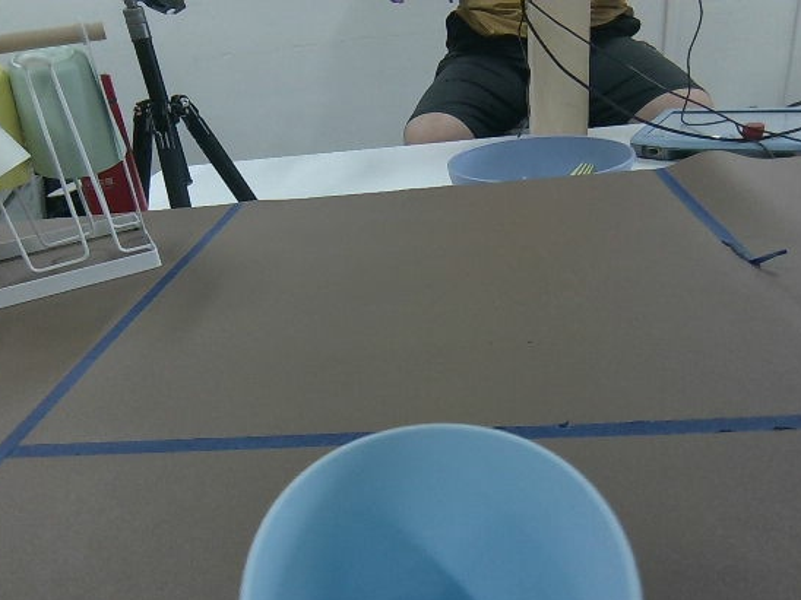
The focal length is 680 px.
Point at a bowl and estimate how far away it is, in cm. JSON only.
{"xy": [526, 156], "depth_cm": 80.9}
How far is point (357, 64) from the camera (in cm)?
239.7
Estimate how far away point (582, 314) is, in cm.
39.2
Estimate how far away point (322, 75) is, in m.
2.417
